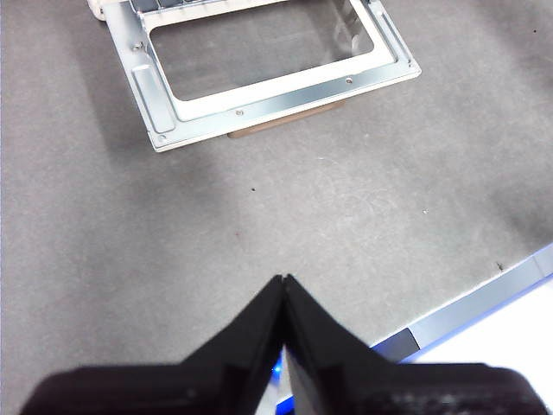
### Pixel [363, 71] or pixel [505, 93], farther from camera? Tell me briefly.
Probably pixel [505, 93].

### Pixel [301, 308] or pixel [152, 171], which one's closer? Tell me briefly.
That's pixel [301, 308].

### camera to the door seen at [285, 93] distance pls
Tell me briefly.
Its depth is about 0.384 metres.

